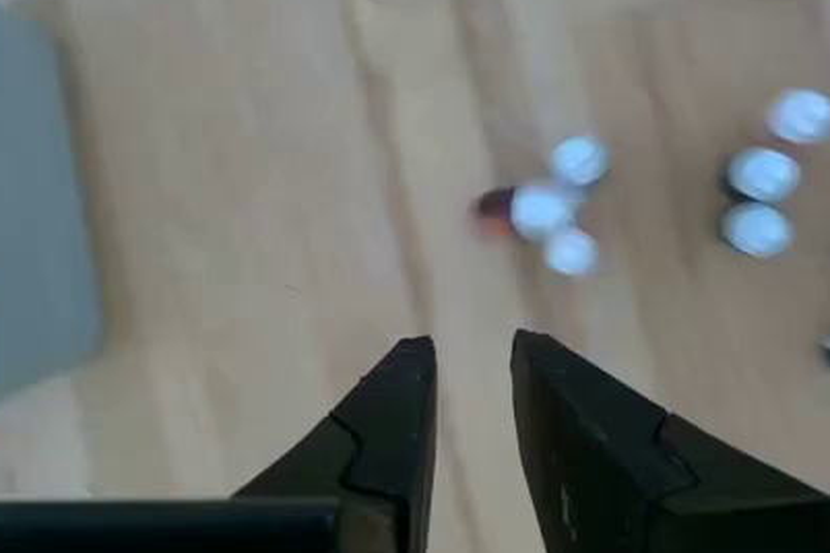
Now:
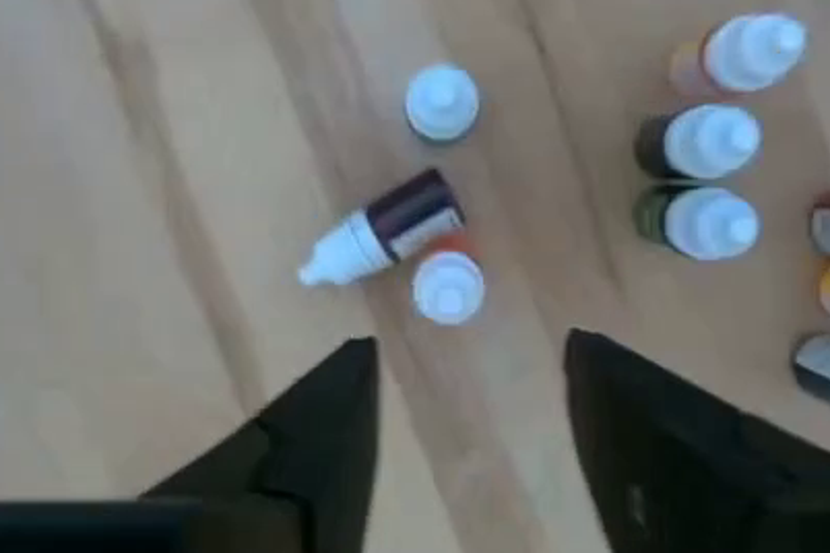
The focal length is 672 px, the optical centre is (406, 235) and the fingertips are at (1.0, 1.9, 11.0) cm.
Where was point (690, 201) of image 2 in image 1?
[742, 212]
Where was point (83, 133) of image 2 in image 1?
[340, 127]
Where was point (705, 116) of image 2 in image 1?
[755, 155]
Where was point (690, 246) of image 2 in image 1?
[742, 245]
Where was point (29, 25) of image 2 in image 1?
[316, 55]
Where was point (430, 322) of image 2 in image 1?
[554, 272]
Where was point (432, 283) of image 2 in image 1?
[560, 244]
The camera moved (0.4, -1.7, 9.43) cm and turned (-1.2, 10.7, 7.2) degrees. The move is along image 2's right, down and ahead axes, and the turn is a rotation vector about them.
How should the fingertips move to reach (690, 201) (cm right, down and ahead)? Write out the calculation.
In image 1: (742, 212)
Lens distortion: small
Corrected for the turn = (742, 212) rotated by (1.2, -10.7, -7.2) degrees = (592, 168)
Parallax in x = 592 - 690 = -98 px
Pixels from centre = 592 - 406 = 186 px
Depth = (focal length · move right - pixels from centre · move ahead) / parallax = (672 · 0.4 - 186 · 9.43) / (-98) = (268.8 - 1753.98) / (-98) = -1485.18 / (-98) = 15.2 cm
Right of the camera = (x - centre x) · depth / focal length = (690 - 406) · 15.2 / 672 = 6.4 cm
Down from the camera = (y - centre y) · depth / focal length = (201 - 235) · 15.2 / 672 = -0.8 cm
Offset = (right, down, depth) - fingertips = (6.4, -0.8, 15.2) - (1.0, 1.9, 11.0) = (5.4, -2.7, 4.2) cm
Between the fingers? no
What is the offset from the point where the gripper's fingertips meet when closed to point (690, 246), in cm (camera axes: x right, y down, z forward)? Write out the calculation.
In image 1: (742, 245)
Lens distortion: small
Corrected for the turn = (742, 245) rotated by (1.2, -10.7, -7.2) degrees = (595, 199)
Parallax in x = 595 - 690 = -95 px
Pixels from centre = 595 - 406 = 189 px
Depth = (focal length · move right - pixels from centre · move ahead) / parallax = (672 · 0.4 - 189 · 9.43) / (-95) = (268.8 - 1782.27) / (-95) = -1513.47 / (-95) = 15.9 cm
Right of the camera = (x - centre x) · depth / focal length = (690 - 406) · 15.9 / 672 = 6.7 cm
Down from the camera = (y - centre y) · depth / focal length = (246 - 235) · 15.9 / 672 = 0.3 cm
Offset = (right, down, depth) - fingertips = (6.7, 0.3, 15.9) - (1.0, 1.9, 11.0) = (5.7, -1.6, 4.9) cm
Between the fingers? no
